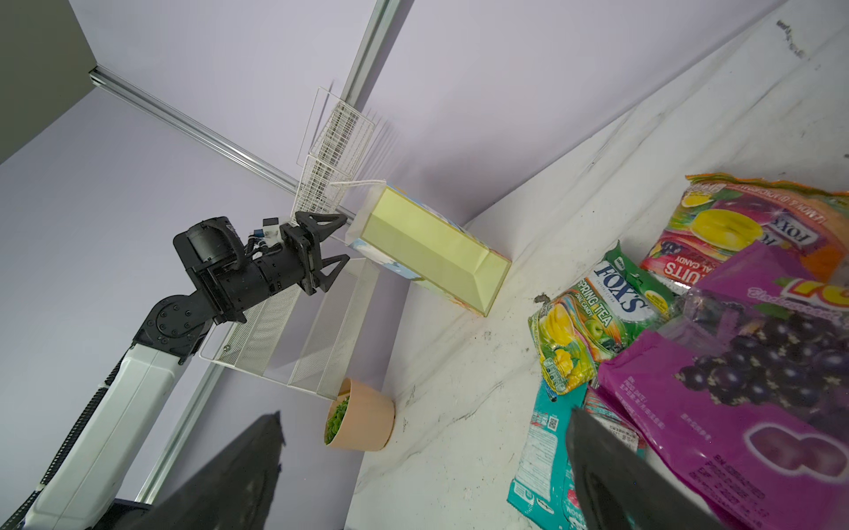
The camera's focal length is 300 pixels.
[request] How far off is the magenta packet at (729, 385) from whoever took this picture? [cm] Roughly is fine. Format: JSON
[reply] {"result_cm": 18}
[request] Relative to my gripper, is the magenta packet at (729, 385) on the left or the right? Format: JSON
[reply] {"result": "right"}
